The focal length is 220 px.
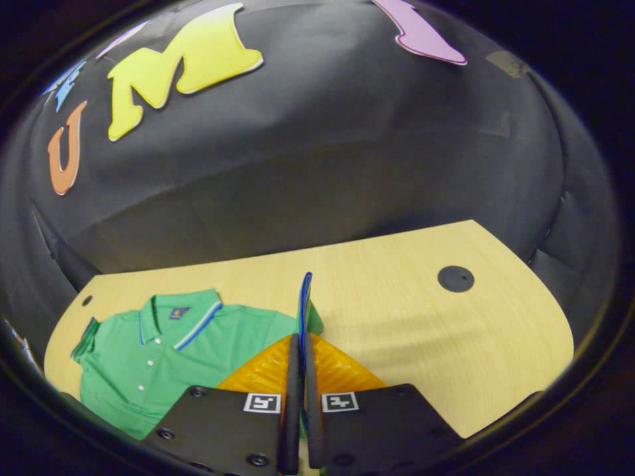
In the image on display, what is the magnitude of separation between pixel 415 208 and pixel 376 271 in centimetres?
15.5

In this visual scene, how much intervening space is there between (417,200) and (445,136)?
0.469 feet

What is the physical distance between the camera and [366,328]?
0.212m

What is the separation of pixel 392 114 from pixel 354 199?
172 mm

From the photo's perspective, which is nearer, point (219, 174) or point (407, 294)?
point (407, 294)

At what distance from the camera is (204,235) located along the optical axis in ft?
1.175

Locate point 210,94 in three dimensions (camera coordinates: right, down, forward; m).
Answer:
(-0.157, -0.256, 0.221)

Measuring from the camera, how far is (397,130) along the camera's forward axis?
0.873ft

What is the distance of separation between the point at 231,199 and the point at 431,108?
1.228ft

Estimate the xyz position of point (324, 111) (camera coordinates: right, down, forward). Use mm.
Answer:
(14, -202, 249)

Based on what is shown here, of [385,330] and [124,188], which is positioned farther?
[124,188]

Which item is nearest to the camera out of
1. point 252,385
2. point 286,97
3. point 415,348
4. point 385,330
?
point 252,385

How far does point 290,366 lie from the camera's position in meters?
0.079

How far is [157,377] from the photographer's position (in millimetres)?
149

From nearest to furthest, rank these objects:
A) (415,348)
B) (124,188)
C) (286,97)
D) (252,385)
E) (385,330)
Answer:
(252,385) → (415,348) → (385,330) → (286,97) → (124,188)

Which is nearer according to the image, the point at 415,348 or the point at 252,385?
the point at 252,385

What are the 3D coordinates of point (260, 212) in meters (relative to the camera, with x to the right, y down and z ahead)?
(-0.094, -0.048, 0.339)

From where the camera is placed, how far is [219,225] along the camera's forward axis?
348 millimetres

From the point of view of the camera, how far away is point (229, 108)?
23.8 centimetres

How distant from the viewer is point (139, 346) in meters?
0.193

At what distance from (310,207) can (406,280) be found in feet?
0.635

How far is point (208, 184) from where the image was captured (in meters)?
0.301

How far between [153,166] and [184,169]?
0.074 meters
